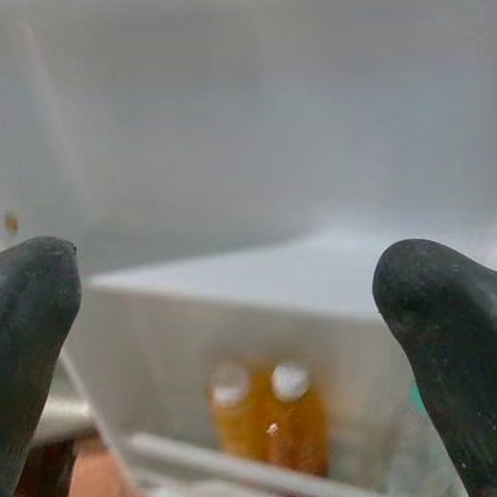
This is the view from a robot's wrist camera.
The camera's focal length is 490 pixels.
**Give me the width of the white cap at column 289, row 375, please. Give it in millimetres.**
My estimate is 37 mm.

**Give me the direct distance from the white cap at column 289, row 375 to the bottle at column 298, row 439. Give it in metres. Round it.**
They're about 0.08 m apart.

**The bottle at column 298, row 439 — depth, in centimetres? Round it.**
I'd say 49 cm.

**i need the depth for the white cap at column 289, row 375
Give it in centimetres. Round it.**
Depth: 47 cm.

